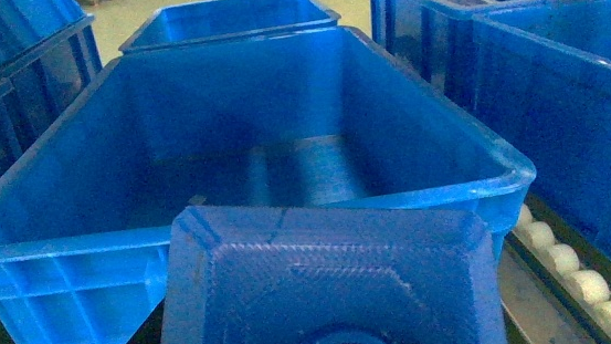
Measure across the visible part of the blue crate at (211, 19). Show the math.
Physical size ≈ 32.4 cm
Edge pixels: (137, 30), (322, 5)
Size in the image = √((322 − 137)² + (30 − 5)²) = 187 px
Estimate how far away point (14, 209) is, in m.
0.288
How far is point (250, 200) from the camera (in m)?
0.553
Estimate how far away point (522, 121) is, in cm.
49.5
